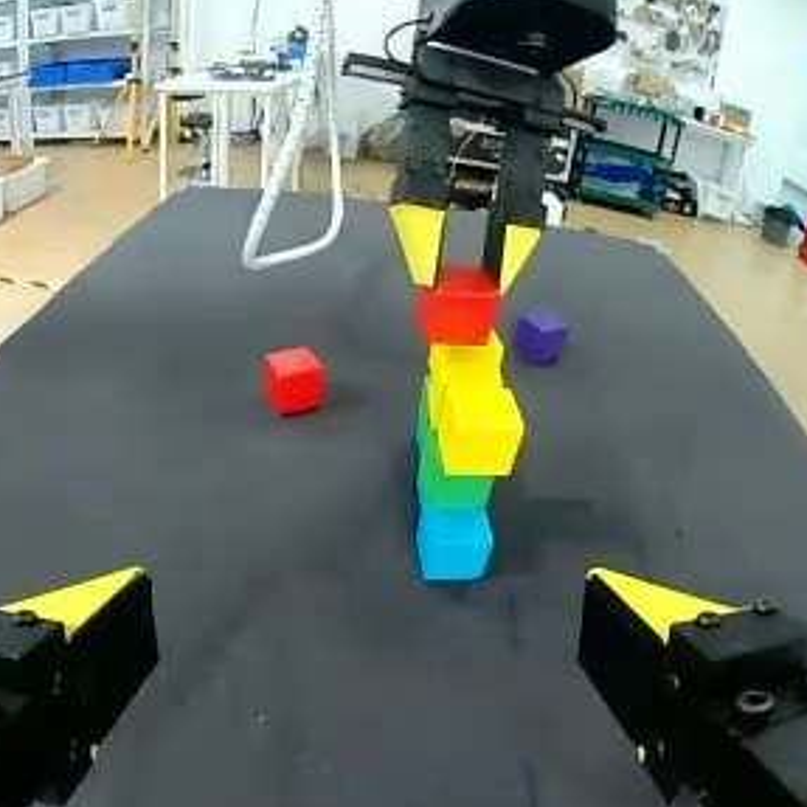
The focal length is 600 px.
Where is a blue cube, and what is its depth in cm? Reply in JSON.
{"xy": [456, 538], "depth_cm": 27.3}
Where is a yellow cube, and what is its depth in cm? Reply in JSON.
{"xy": [479, 431], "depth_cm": 25.3}
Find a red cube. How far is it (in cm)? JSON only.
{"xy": [462, 307], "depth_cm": 27.5}
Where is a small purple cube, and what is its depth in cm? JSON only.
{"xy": [544, 336], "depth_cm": 46.0}
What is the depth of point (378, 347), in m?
0.466
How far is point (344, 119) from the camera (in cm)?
406.2
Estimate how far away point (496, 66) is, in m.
0.252
